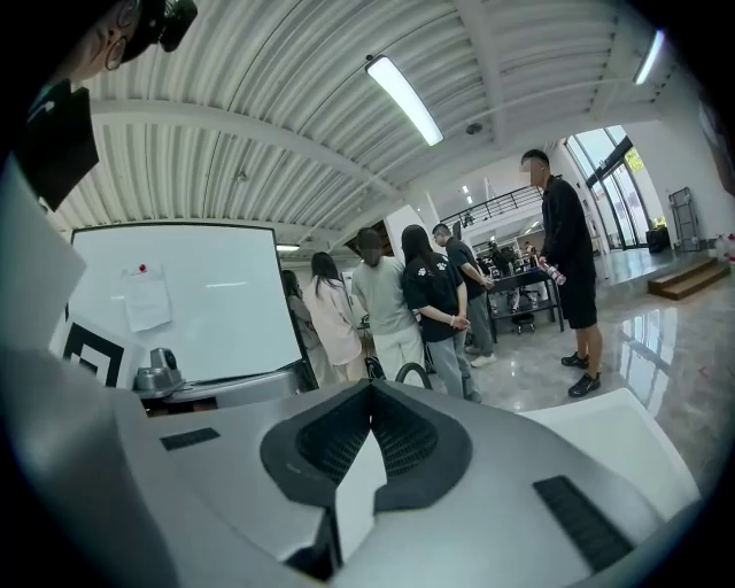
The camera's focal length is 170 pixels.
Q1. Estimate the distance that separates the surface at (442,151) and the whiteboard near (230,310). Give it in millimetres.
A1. about 3178 millimetres

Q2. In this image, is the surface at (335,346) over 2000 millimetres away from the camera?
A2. no

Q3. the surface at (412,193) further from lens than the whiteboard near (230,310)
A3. yes

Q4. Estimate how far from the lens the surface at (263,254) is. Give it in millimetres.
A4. about 955 millimetres

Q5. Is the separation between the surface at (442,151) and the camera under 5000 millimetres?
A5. yes

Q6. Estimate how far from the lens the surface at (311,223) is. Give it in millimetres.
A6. about 3207 millimetres

